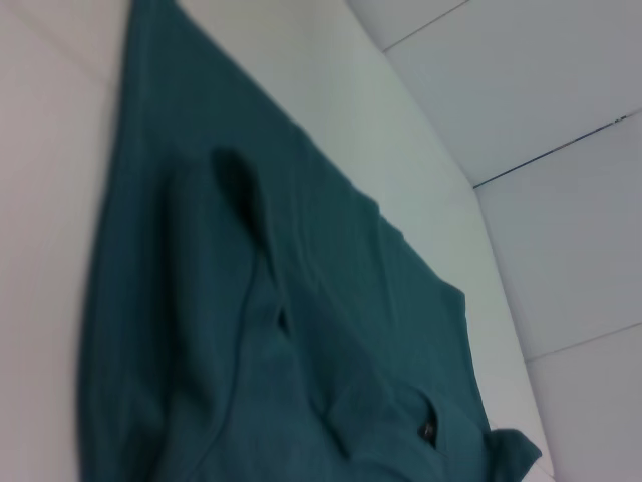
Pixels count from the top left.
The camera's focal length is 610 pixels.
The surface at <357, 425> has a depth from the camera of 40 centimeters.
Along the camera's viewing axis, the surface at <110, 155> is 30 centimeters out.
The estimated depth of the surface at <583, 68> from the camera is 99 centimeters.
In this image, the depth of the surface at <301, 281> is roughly 42 centimeters.
